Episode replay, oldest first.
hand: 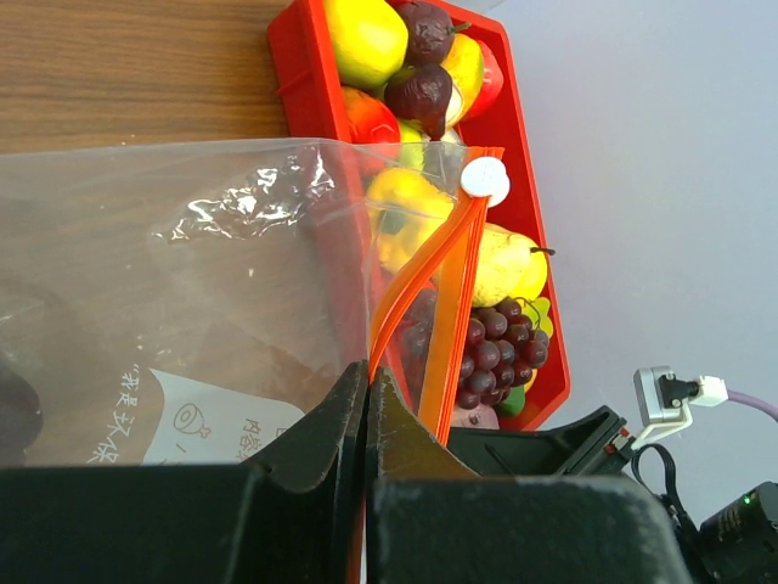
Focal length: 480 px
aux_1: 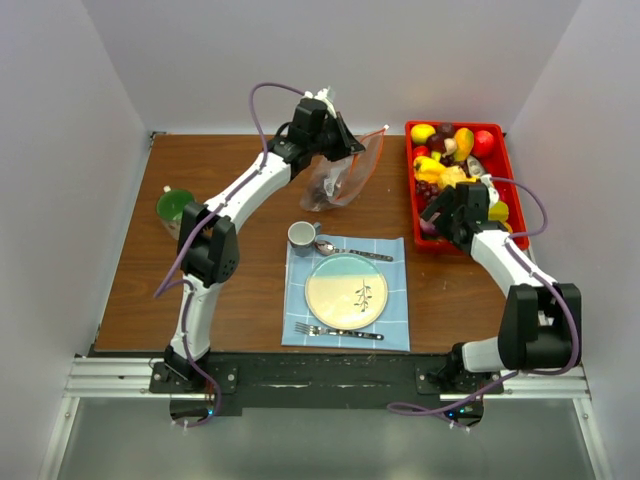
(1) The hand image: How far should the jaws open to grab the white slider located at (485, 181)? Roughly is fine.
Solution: Around 17 millimeters
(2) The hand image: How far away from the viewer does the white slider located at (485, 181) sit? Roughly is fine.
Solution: Around 163 millimeters
